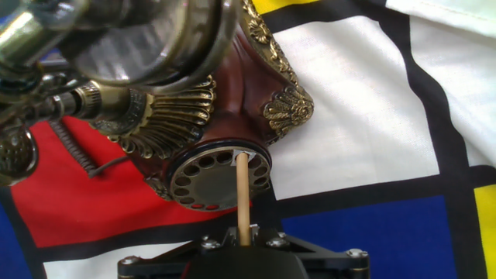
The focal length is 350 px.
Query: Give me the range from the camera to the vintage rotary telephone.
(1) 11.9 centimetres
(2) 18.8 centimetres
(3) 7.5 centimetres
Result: (1)
